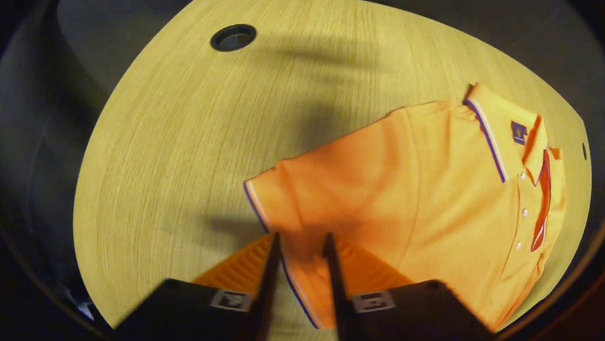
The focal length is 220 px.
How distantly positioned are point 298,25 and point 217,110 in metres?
0.161

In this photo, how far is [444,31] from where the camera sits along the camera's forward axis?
21.2 centimetres

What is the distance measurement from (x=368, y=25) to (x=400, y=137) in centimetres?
18.1

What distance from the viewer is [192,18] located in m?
0.220

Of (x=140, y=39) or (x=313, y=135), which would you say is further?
(x=140, y=39)

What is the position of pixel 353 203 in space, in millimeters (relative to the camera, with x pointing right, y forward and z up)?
(39, 163, -30)

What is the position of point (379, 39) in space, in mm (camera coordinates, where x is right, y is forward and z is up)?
(95, 202, 177)

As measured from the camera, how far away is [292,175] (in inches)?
6.62

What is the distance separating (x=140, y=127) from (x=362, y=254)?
0.816 ft

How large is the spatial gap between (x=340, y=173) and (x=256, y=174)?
2.66 inches

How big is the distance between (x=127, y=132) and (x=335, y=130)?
23.0 cm

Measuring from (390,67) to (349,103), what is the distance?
3.02 inches

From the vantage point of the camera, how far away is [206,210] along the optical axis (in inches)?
6.56

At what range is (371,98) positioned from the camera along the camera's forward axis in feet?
0.607

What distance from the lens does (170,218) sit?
0.540 feet

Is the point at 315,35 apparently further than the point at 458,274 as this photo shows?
Yes

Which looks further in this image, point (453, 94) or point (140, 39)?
point (140, 39)

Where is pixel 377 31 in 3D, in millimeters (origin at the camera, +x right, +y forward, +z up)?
(96, 205, 196)

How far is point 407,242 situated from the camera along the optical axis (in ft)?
0.513

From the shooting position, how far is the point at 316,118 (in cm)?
18.1

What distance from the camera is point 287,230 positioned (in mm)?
160
